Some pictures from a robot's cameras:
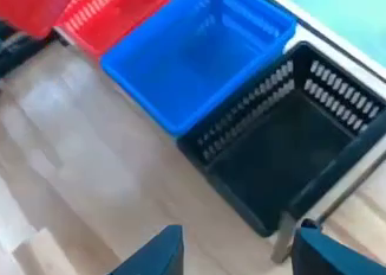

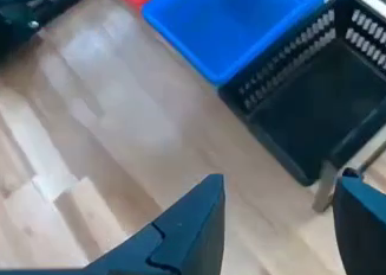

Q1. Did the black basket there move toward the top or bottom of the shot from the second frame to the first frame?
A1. Bottom

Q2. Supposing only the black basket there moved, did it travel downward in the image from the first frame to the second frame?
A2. No

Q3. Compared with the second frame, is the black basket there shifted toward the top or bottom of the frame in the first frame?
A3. Bottom

